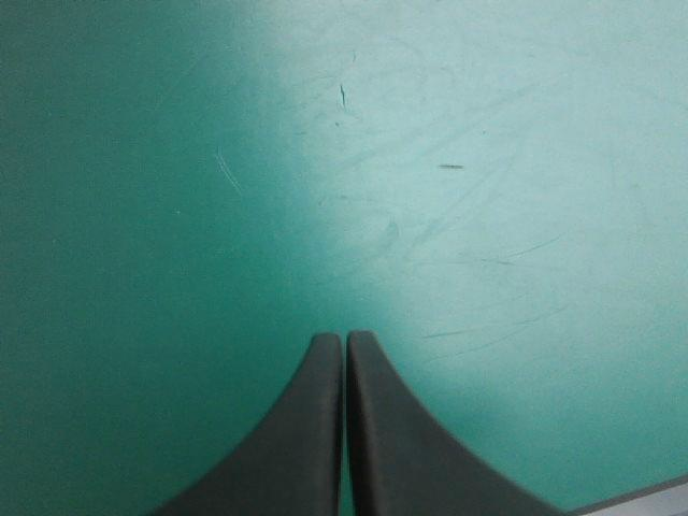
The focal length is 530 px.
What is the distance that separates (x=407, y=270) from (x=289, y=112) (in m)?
0.074

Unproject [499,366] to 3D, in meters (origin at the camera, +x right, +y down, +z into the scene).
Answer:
(0.055, 0.047, 0.186)

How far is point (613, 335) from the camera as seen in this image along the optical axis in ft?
0.608

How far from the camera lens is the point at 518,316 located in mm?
187

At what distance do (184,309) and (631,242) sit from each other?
6.32 inches

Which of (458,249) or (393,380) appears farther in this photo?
(458,249)

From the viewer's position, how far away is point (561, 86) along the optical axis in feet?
0.645

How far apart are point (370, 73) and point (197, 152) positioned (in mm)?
71

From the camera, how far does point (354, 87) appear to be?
0.657ft

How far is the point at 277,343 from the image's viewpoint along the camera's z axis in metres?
0.190

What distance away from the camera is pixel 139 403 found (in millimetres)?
190

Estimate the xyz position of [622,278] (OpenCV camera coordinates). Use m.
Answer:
(0.099, 0.017, 0.187)

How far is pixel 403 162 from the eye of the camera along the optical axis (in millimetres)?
196

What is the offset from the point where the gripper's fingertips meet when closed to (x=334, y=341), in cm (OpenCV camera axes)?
(-0.3, -0.9, -1.0)

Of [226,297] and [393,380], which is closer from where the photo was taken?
[393,380]

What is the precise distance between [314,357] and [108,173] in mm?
136

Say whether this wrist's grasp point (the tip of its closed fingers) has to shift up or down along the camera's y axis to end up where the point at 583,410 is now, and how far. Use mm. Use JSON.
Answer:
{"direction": "down", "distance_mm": 30}

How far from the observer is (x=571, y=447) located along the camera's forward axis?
0.596ft

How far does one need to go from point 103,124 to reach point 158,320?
78mm

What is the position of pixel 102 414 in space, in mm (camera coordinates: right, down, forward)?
(-84, 65, 190)

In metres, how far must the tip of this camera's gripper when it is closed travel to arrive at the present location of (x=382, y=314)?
0.071

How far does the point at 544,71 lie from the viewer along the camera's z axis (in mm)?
198

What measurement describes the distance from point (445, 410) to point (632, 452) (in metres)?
0.063

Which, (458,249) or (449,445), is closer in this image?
(449,445)

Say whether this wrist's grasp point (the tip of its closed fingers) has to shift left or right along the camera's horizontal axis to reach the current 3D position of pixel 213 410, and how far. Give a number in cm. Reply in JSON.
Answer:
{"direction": "left", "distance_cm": 4.6}
